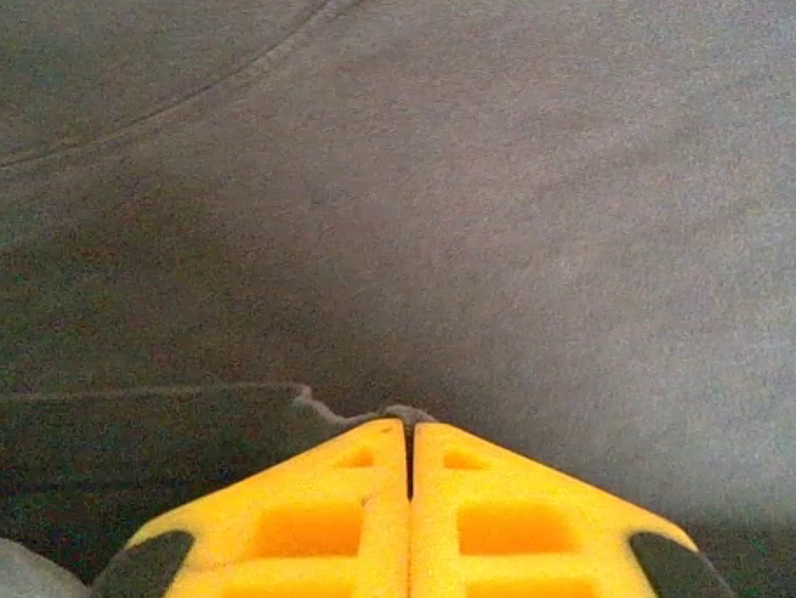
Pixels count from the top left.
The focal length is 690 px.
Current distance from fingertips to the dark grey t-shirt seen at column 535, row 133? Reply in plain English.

The distance from the fingertips to the dark grey t-shirt is 111mm.

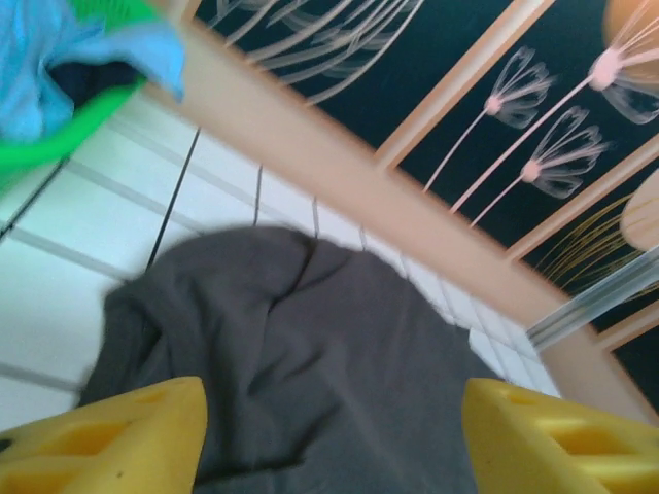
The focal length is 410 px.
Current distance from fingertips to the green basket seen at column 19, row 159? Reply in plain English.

The distance from the fingertips to the green basket is 230mm.

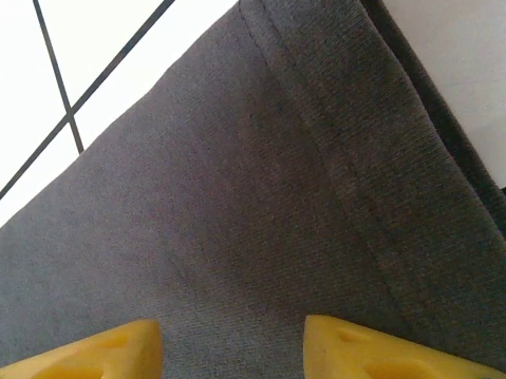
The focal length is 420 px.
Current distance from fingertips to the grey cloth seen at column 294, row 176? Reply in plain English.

The distance from the fingertips to the grey cloth is 40mm.

